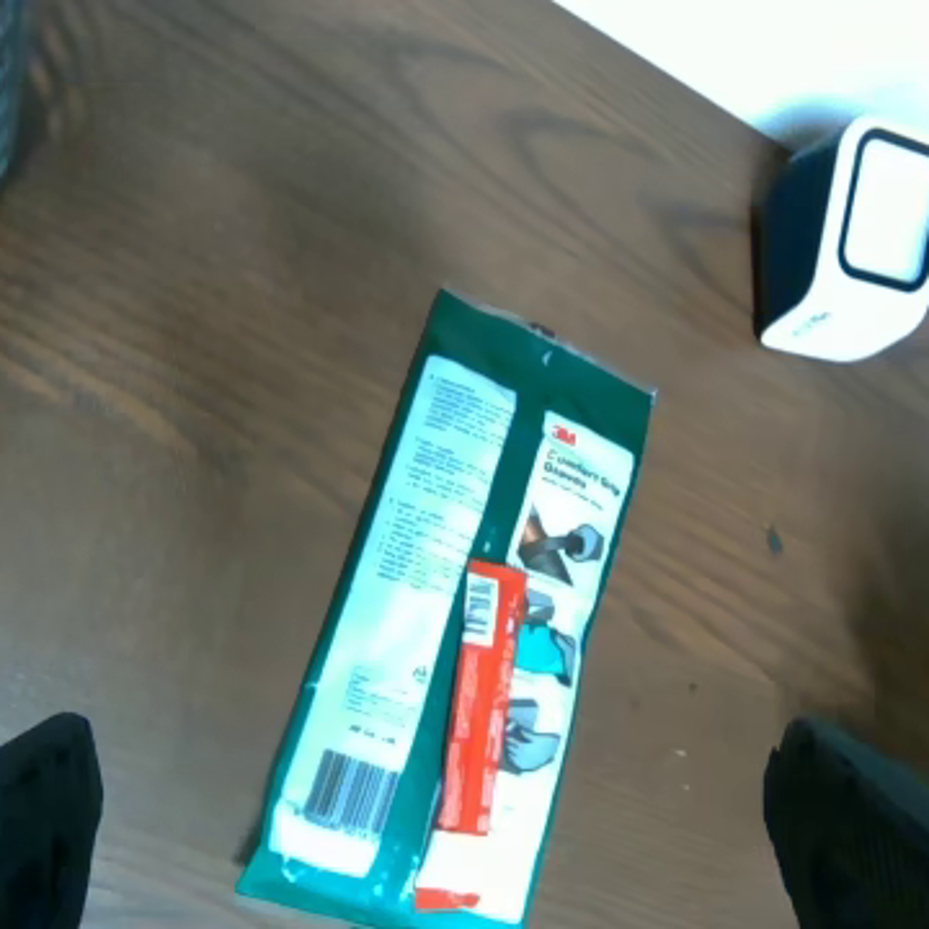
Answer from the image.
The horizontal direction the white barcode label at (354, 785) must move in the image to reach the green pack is right.
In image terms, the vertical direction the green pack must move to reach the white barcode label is down.
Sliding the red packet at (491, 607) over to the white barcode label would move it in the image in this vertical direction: down.
